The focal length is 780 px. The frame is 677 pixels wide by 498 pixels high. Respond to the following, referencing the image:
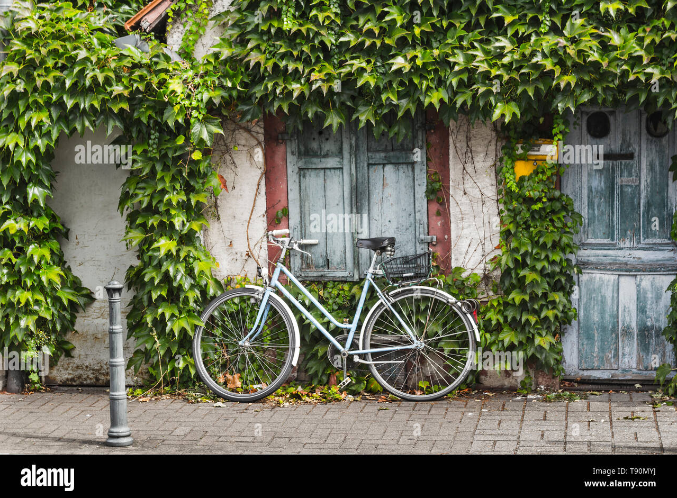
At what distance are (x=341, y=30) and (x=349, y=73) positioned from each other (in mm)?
361

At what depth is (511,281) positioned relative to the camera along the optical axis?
6747 mm

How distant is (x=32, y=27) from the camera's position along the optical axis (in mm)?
6694

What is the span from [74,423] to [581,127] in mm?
4952

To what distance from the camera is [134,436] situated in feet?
19.0

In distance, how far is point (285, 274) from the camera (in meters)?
7.10

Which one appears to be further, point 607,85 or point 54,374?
point 54,374

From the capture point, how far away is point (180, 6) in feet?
22.6

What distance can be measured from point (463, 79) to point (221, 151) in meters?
2.29

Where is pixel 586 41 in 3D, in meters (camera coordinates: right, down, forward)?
(1.96, -1.64, 6.14)

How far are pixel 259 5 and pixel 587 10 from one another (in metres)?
2.74

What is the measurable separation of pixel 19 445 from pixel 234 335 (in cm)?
209

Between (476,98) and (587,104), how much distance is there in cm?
94

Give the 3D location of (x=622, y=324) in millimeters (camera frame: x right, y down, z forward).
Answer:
(2502, 662, 6829)

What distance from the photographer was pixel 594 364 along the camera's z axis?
6.89 metres

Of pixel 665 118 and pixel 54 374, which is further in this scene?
pixel 54 374

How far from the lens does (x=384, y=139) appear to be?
6929mm

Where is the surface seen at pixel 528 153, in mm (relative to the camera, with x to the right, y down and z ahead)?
(1636, -820, 6680)

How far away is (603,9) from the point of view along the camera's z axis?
20.0 feet

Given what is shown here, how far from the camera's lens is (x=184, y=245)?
694 centimetres
